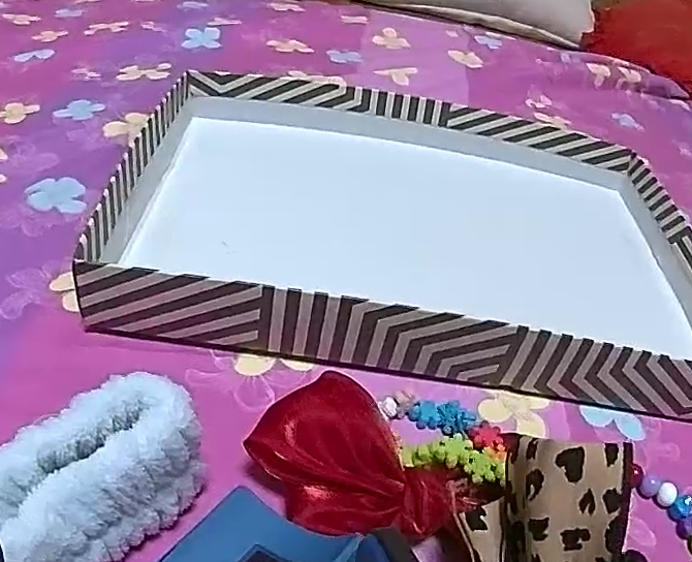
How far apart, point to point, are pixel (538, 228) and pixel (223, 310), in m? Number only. 0.221
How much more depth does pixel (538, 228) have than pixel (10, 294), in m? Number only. 0.114
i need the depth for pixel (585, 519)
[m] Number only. 0.151
